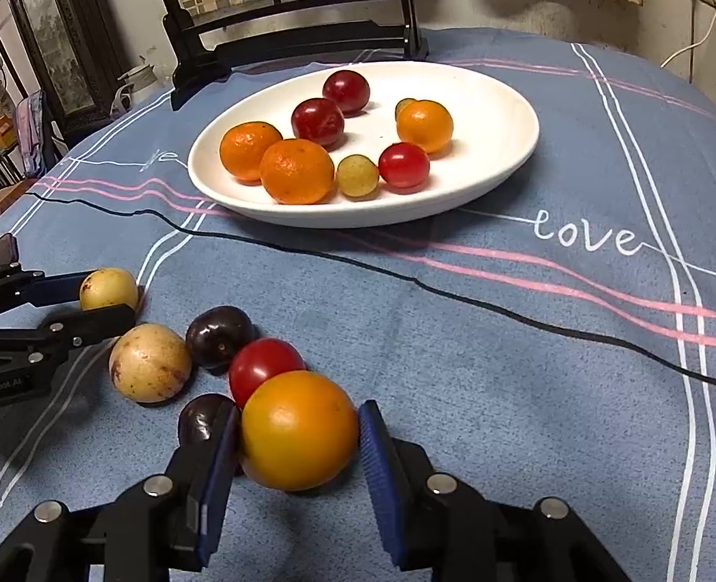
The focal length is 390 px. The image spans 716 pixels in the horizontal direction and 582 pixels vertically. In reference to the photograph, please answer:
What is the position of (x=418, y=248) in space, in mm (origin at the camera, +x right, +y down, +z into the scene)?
(32, -23, 203)

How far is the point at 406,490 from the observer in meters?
0.08

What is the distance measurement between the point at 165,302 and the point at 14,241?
304 millimetres

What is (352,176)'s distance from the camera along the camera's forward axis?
214mm

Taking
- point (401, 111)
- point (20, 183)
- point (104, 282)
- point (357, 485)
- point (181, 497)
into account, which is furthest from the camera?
point (20, 183)

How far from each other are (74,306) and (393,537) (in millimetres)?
255

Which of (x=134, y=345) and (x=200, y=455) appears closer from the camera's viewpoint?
(x=200, y=455)

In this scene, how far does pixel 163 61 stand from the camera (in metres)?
1.24

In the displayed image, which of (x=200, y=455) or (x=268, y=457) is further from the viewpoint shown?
(x=268, y=457)

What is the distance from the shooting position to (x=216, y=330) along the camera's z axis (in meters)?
0.16

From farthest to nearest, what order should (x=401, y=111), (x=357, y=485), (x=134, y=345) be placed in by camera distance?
(x=401, y=111)
(x=134, y=345)
(x=357, y=485)

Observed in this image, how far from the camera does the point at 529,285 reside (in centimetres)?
17.2

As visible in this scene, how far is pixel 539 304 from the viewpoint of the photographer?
0.16 meters

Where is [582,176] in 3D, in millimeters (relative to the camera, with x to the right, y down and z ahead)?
(155, -78, 222)

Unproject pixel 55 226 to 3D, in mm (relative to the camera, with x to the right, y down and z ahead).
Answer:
(-306, -73, 302)

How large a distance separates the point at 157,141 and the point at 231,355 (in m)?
0.35

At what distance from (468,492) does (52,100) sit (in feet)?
7.12

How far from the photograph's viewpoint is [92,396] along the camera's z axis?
6.43 inches

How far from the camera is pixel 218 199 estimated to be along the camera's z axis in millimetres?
202

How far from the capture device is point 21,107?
1243 millimetres

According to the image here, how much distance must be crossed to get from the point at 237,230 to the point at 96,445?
153mm

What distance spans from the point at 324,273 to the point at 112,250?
0.18 meters

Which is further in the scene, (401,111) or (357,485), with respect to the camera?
(401,111)
